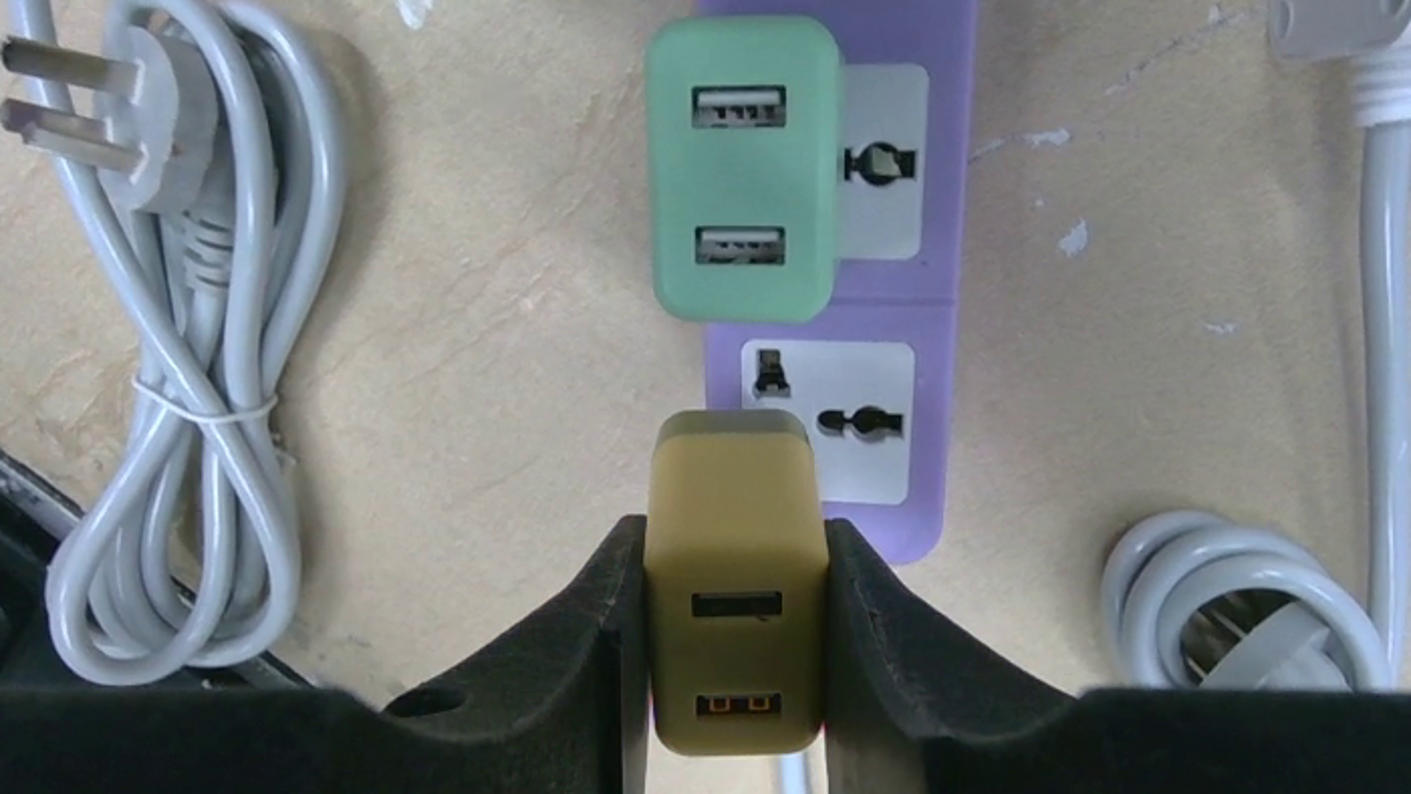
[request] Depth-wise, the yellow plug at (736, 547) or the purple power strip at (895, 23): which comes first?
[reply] yellow plug
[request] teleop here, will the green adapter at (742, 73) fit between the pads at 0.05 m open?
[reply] Yes.
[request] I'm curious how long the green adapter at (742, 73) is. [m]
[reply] 0.039
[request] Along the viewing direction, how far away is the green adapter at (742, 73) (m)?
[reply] 0.112
